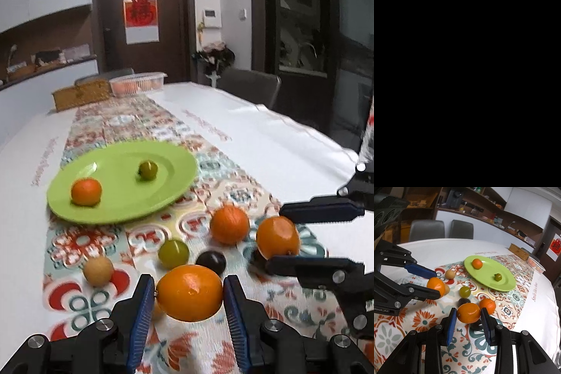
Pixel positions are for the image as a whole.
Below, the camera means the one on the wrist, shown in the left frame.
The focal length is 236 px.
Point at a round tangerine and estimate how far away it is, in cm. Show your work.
Location: (230, 224)
Endpoints: (220, 244), (239, 207)
Apparent size = √((239 - 220)² + (244 - 207)²) = 42 px
Real size ≈ 4.0 cm
Distance from the camera = focal length · real size / apparent size = 236 · 4.0 / 42 = 22.5 cm
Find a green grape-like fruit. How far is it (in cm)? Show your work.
Location: (173, 253)
Endpoints: (158, 259), (188, 247)
Apparent size = √((188 - 158)² + (259 - 247)²) = 32 px
Real size ≈ 2.8 cm
Distance from the camera = focal length · real size / apparent size = 236 · 2.8 / 32 = 20.6 cm
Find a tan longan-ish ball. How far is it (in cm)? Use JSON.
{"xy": [98, 270], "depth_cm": 19.0}
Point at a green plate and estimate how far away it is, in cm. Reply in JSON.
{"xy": [122, 210], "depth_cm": 25.7}
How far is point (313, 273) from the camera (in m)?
0.116
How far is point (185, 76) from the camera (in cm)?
219.7
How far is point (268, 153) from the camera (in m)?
0.399
